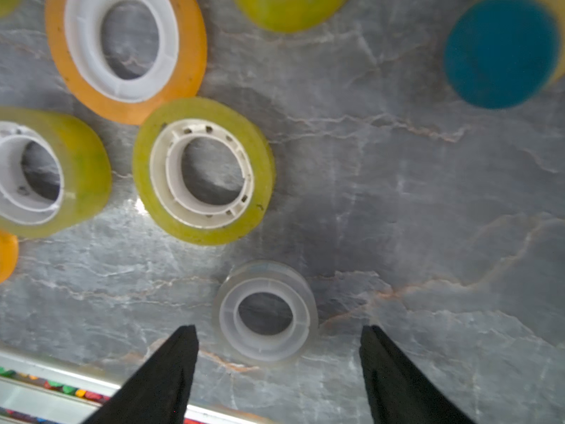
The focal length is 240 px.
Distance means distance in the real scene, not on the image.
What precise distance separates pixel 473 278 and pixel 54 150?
174 millimetres

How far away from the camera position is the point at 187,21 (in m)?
0.079

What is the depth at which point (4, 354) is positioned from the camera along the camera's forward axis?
12.4 cm

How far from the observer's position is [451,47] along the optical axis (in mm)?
66

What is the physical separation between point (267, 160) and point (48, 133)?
78mm

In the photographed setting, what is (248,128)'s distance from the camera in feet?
0.254

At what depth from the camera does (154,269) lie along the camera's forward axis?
0.361 feet

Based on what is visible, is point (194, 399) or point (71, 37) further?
point (194, 399)

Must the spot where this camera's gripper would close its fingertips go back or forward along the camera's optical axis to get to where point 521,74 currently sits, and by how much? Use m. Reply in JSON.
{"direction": "back", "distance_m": 0.039}

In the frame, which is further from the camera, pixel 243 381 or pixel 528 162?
pixel 243 381

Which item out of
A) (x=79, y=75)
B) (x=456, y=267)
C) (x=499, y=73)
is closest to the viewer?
(x=499, y=73)

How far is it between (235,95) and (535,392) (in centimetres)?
19.5

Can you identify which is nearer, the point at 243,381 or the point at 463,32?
the point at 463,32

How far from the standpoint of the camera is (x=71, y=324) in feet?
0.389

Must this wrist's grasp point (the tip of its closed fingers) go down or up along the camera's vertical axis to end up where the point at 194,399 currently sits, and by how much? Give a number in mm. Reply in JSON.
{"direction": "down", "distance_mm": 46}

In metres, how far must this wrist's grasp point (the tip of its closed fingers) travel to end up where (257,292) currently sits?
0.023

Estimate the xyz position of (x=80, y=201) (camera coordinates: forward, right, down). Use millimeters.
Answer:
(88, -78, -4)

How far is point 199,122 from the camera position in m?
0.080

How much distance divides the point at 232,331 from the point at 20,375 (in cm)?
12.5

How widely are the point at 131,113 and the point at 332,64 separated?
3.01 inches

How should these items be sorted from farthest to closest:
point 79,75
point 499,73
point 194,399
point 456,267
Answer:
point 194,399 → point 456,267 → point 79,75 → point 499,73

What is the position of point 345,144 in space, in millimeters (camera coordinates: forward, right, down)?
(95, 25, -25)

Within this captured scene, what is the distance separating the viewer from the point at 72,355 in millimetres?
123

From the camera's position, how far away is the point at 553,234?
0.103 metres

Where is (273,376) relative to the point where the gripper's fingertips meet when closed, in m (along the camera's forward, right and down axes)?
(0.028, -0.003, 0.031)

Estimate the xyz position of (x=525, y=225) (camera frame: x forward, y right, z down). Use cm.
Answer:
(10.2, 10.1, 0.5)

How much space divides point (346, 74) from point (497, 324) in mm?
126
